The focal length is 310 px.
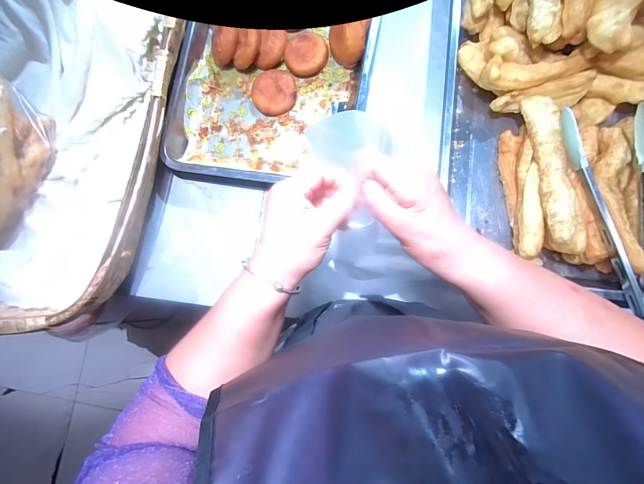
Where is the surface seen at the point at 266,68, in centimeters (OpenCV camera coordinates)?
(-10.4, -32.6, 57.9)

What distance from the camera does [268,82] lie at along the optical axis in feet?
1.850

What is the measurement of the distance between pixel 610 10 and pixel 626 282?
1.201 feet

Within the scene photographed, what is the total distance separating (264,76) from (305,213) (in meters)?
0.413

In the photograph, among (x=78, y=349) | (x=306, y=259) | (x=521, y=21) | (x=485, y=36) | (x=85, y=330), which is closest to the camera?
(x=306, y=259)

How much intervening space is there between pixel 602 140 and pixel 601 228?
14.9 cm

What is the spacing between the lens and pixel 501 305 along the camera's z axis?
27.3cm

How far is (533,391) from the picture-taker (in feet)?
0.540

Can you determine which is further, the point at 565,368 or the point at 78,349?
the point at 78,349

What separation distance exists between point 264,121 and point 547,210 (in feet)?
1.595

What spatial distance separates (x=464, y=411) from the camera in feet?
0.524

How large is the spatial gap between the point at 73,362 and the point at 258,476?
182.4 cm

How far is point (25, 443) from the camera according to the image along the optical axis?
154.7 centimetres

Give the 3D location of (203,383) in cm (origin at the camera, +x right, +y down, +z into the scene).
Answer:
(-10.3, 12.3, 26.8)

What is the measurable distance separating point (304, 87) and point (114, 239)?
41.8cm

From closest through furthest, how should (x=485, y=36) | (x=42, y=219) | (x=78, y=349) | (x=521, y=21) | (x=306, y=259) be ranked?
(x=306, y=259), (x=521, y=21), (x=485, y=36), (x=42, y=219), (x=78, y=349)

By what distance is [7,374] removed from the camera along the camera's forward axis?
153.9 centimetres

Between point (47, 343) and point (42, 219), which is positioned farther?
point (47, 343)

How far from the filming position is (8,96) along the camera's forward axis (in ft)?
1.720

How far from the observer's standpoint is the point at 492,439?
0.479 feet

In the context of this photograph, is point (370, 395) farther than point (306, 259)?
No

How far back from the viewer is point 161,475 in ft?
0.694

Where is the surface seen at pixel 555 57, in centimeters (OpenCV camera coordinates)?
(36.0, -28.4, 47.5)
